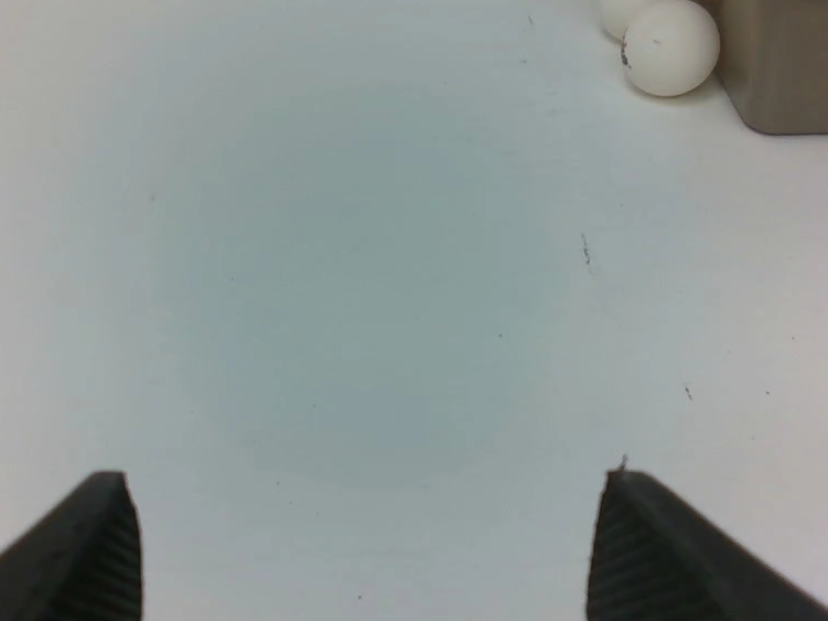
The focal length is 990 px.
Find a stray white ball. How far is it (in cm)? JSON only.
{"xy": [673, 35], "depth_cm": 40.7}
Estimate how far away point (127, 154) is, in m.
0.406
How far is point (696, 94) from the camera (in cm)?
43.3
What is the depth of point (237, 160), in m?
0.403
